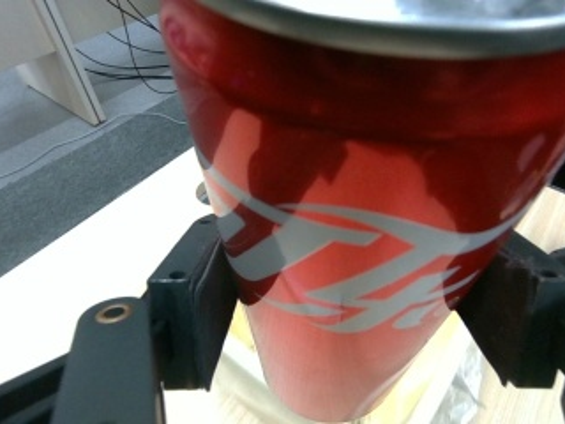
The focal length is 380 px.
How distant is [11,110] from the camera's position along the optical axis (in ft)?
5.692

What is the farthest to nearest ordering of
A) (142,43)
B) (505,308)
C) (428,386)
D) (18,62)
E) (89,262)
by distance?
1. (142,43)
2. (18,62)
3. (89,262)
4. (428,386)
5. (505,308)

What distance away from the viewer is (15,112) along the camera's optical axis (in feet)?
5.669

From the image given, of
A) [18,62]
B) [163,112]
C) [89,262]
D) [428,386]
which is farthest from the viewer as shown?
[163,112]

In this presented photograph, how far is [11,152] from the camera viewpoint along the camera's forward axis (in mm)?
1545

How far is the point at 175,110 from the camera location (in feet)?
5.580

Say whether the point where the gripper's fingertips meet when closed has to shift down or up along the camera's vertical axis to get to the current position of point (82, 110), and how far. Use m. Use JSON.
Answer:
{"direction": "up", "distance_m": 0.424}

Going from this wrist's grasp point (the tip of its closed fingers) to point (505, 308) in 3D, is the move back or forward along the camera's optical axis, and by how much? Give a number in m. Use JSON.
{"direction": "back", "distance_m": 0.038}

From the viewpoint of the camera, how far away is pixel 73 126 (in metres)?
1.646

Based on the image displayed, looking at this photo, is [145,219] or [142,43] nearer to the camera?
[145,219]

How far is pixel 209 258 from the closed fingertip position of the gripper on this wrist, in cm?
4.7

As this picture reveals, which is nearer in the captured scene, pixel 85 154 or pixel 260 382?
pixel 260 382

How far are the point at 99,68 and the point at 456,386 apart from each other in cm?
215.0

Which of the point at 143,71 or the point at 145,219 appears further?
the point at 143,71

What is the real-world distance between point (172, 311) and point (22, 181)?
5.389 feet

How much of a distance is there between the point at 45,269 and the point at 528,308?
17.40 inches

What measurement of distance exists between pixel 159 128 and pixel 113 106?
28.4cm

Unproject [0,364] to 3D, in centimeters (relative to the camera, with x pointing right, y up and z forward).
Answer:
(-23.5, -12.8, 34.1)

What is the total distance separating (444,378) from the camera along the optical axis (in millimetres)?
172

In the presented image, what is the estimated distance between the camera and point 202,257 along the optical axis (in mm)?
79

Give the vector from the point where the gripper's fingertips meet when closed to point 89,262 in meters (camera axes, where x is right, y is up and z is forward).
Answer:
(-0.215, -0.044, 0.295)

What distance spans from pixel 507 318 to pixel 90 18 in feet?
5.712

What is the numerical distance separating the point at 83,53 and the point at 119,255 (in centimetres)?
202.2

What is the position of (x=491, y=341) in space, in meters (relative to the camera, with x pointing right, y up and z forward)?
(0.045, -0.028, 0.079)

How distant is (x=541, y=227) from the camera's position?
411 millimetres

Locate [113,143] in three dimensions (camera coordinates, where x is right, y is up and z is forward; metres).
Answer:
(-0.657, 0.267, 1.562)

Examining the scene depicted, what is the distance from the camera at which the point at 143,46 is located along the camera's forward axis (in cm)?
207.5
